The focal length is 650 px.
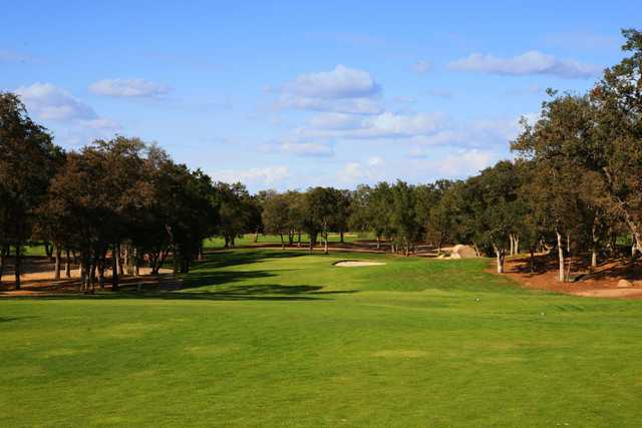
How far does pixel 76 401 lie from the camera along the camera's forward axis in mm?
14508

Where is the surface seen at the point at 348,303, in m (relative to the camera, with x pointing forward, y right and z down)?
(40.16, 1.69, 5.47)

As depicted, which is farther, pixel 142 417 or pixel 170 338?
pixel 170 338

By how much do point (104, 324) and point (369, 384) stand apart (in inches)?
516

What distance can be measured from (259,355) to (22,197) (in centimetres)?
3952

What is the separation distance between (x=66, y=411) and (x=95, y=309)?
1817 centimetres

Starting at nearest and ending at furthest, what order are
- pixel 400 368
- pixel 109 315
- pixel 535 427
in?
1. pixel 535 427
2. pixel 400 368
3. pixel 109 315

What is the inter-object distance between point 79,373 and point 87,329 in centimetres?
703

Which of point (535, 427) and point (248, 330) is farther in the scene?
point (248, 330)

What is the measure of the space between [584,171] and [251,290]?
99.1ft

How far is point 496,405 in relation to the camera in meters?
14.0

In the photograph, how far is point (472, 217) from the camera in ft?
228

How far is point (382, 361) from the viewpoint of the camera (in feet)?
62.8

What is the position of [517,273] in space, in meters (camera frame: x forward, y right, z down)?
(67.06, 20.08, 6.06)

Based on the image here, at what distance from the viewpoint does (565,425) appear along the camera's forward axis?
485 inches

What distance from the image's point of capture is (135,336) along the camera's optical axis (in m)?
22.8

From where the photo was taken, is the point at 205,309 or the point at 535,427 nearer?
the point at 535,427

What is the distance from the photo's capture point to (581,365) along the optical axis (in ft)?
59.9

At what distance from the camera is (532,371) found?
17.6 metres

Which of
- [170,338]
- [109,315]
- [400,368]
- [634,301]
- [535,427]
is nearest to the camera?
[535,427]

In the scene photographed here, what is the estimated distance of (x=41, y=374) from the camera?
17.1 metres

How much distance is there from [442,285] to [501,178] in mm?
14071

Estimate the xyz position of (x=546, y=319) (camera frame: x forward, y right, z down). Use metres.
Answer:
(30.80, 10.59, 4.95)
